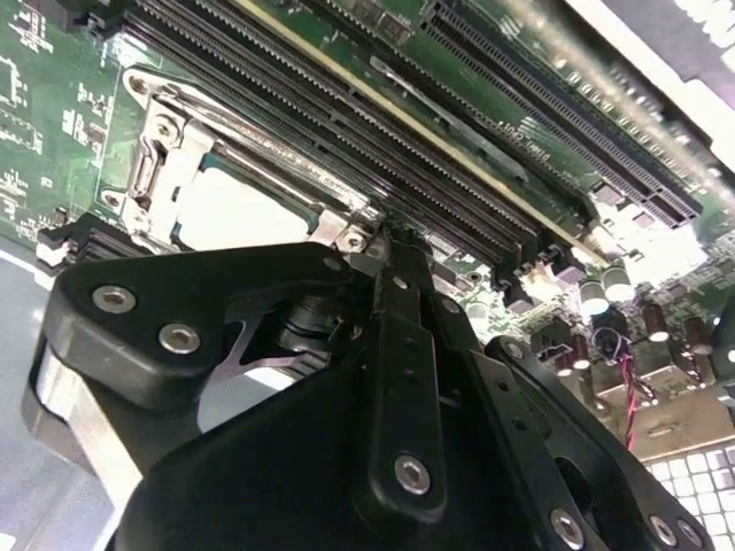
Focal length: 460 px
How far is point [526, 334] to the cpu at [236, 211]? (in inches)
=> 4.7
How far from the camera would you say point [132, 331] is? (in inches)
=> 2.7
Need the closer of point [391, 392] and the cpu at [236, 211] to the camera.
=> point [391, 392]
